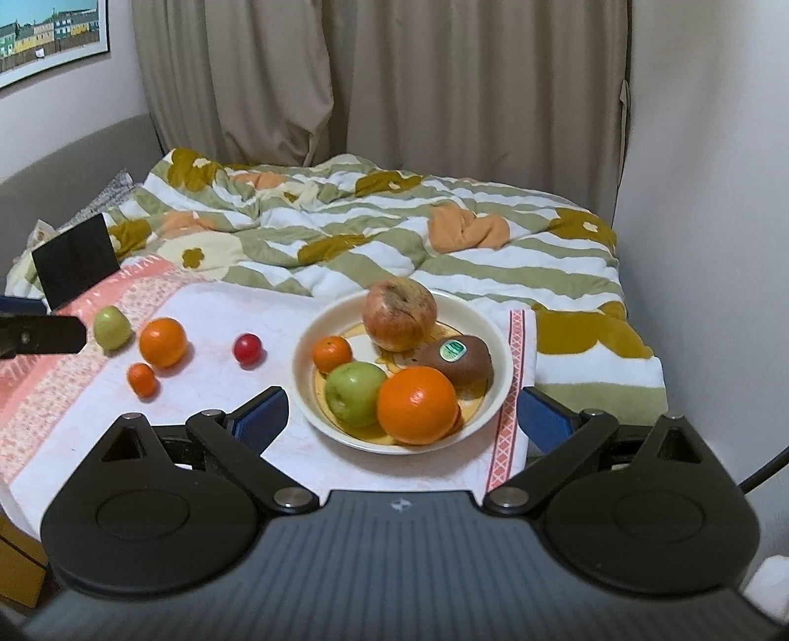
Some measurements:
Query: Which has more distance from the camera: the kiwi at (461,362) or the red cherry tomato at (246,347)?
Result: red cherry tomato
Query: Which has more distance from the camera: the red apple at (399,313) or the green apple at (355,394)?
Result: red apple
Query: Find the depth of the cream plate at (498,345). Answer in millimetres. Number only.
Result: 334
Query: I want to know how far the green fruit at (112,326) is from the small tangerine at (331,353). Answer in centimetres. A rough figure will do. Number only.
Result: 29
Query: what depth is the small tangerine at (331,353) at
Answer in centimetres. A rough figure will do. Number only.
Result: 33
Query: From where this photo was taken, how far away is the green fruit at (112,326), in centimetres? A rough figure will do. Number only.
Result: 35
